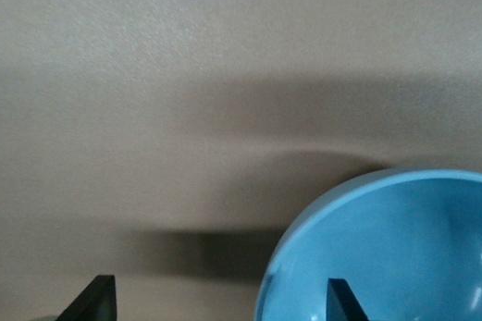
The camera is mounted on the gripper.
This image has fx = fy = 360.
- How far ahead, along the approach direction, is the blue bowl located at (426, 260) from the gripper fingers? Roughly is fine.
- 0.03 m
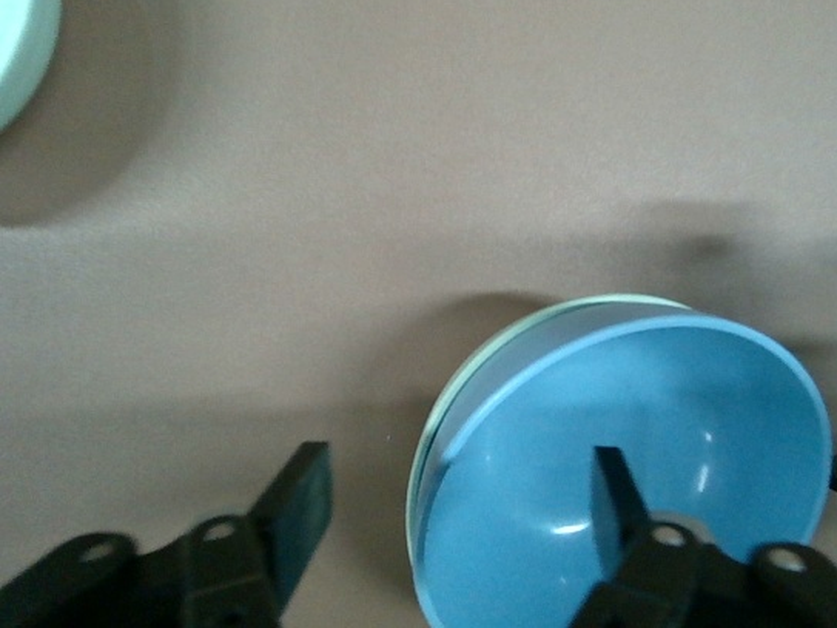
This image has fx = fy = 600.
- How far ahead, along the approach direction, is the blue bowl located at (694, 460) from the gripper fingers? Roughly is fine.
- 0.05 m
